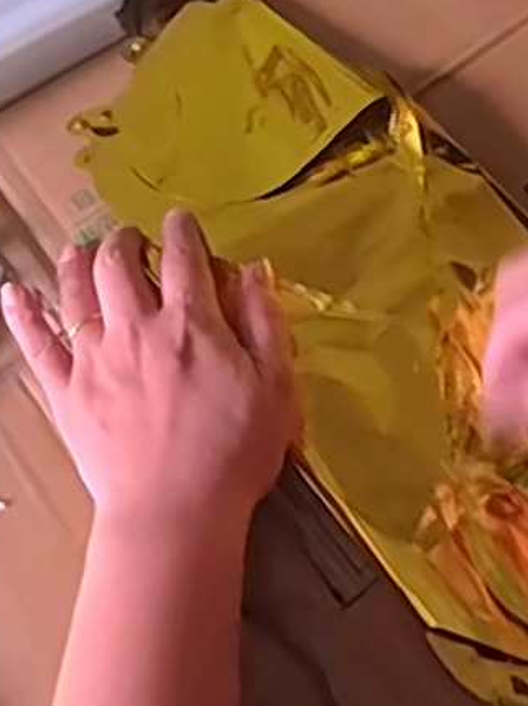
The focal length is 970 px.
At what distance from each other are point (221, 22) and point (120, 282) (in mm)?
171

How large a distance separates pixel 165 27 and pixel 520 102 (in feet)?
0.65

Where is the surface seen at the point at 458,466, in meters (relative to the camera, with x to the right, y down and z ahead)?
(0.080, 0.045, 0.408)

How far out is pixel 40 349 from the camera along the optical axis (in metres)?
0.43

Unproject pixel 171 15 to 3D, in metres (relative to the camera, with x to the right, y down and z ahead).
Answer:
(-0.052, -0.184, 0.521)

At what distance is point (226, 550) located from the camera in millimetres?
371

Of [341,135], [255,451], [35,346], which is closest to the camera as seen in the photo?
[255,451]

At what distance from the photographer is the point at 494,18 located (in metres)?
0.49

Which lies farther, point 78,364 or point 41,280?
point 41,280

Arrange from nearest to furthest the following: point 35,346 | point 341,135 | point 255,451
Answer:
1. point 255,451
2. point 35,346
3. point 341,135

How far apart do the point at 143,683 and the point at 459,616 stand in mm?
122

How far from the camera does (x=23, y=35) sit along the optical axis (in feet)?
1.65

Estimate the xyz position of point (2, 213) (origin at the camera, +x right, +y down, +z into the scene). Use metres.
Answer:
(-0.126, -0.070, 0.495)

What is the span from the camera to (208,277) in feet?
1.39

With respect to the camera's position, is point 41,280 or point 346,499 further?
point 41,280

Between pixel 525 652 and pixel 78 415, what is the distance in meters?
0.19

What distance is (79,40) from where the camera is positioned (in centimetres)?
51.6

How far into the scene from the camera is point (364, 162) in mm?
474

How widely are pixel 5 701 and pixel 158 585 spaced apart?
3.60 inches

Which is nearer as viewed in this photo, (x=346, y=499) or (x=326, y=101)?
(x=346, y=499)

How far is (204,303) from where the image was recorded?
1.351 ft

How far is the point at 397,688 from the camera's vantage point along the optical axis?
39.2 cm

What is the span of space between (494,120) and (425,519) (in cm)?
19.6
